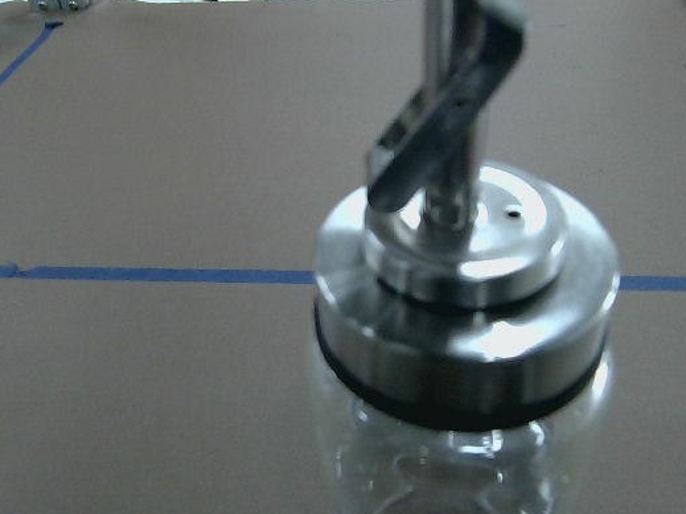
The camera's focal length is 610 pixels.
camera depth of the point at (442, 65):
131 millimetres
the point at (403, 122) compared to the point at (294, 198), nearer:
the point at (403, 122)
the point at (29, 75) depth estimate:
540 millimetres
